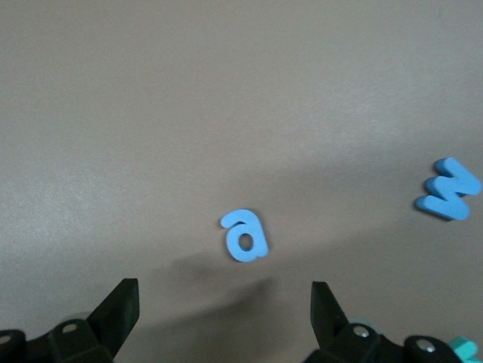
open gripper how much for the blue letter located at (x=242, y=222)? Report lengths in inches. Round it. Roughly 1 in
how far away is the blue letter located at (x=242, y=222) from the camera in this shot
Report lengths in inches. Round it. Roughly 7 in
